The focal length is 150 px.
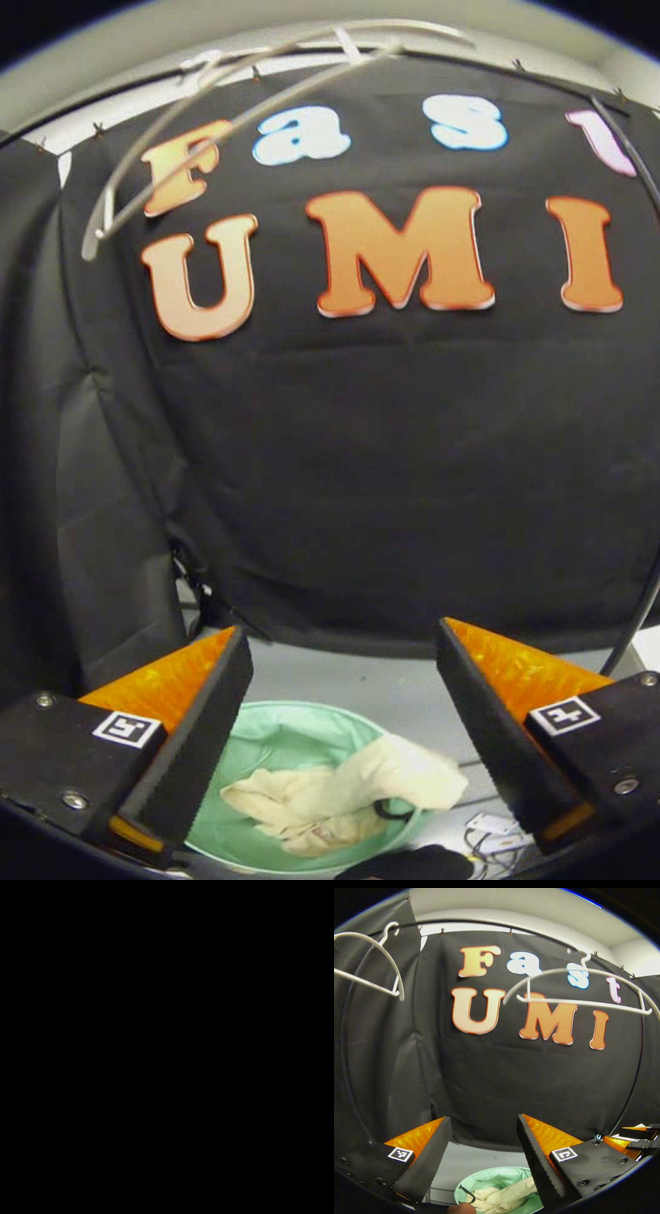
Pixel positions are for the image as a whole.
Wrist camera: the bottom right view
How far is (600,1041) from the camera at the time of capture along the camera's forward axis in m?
0.78

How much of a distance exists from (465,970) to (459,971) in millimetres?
41

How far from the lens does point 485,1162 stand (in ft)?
2.62

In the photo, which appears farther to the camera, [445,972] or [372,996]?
[445,972]

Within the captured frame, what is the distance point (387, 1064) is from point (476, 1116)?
2.365 feet

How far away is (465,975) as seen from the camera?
0.77 metres

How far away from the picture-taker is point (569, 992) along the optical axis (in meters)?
0.76

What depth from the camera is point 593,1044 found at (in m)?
0.79

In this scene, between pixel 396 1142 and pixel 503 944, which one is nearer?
pixel 396 1142

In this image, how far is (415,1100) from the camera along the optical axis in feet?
2.47

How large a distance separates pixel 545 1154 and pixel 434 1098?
1.01 m

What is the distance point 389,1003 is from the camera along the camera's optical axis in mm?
548

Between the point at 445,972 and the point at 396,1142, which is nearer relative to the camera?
the point at 396,1142

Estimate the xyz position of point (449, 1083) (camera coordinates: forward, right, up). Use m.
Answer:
(0.904, -0.316, -0.246)

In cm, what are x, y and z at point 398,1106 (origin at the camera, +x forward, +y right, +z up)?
(61.8, -54.7, -35.6)

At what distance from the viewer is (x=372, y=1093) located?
0.46m

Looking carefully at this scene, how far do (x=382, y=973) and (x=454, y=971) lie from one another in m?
0.46
